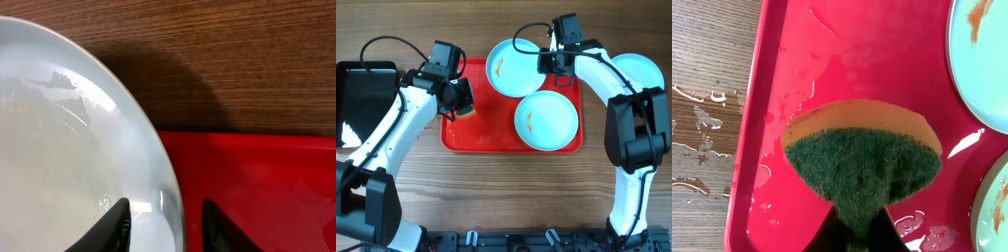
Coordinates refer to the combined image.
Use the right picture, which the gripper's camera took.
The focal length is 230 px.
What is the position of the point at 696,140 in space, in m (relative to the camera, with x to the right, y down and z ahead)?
(-0.109, 0.011, 0.183)

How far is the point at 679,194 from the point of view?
0.616ft

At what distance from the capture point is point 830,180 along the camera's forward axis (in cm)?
7.7

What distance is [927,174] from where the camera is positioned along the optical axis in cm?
8.4

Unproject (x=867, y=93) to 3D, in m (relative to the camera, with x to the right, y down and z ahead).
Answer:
(0.023, -0.028, 0.193)

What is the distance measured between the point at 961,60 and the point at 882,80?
2.95 inches

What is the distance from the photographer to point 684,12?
169mm

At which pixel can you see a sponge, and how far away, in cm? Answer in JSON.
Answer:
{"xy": [862, 157], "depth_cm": 7.5}

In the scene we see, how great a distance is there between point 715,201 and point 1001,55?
283mm

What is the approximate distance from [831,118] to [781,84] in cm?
11.4

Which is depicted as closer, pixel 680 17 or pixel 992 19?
pixel 680 17

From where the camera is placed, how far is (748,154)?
0.181 metres

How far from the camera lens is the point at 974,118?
21.0cm

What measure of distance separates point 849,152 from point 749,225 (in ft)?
0.541

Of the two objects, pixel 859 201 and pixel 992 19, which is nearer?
pixel 859 201

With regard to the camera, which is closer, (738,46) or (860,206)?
(860,206)

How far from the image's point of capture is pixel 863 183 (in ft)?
0.245

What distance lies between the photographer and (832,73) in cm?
18.6
